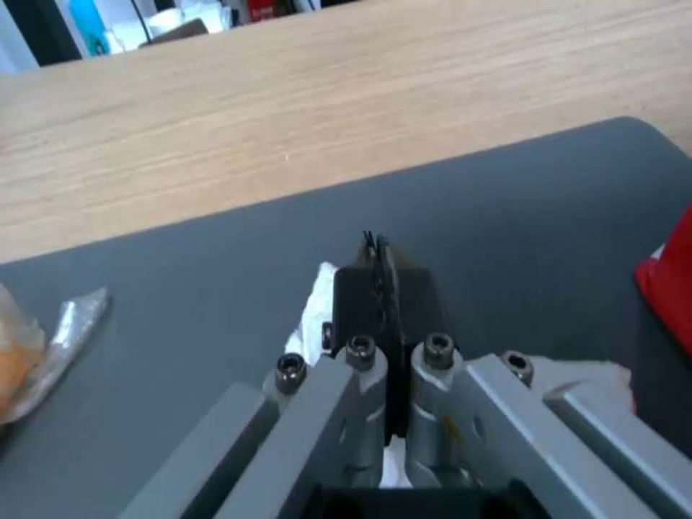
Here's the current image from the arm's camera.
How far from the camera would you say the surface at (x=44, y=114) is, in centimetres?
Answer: 31.7 centimetres.
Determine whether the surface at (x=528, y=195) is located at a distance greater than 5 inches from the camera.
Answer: Yes.
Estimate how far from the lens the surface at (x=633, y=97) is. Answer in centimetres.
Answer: 24.1 centimetres.
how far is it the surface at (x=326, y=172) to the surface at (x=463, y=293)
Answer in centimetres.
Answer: 10.6 centimetres.
